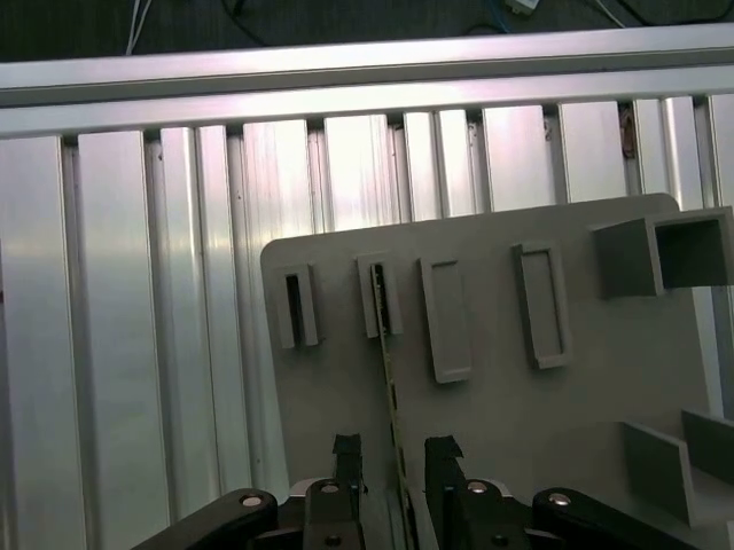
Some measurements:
Depth of the spot at 690,237 from the viewer?
Answer: 0.201m
How far back from the lens is the grey fixture plate at pixel 598,424?
Answer: 0.216m
How far away does the spot at 694,355 sit from the point where this was shot?
Answer: 0.220m
Depth estimate for the spot at 487,134, please.
Answer: 0.227m
Work out how far the spot at 198,118 is from the camera's viewpoint.
Answer: 0.221m
does the camera sit more than 0.4m from the spot at 202,234
True or false?
Answer: false
0.4m — is the spot at 643,440 closer than that to the camera? True or false?
Answer: true
More than 0.09m between the camera and the spot at 367,276? True or false?
Answer: true
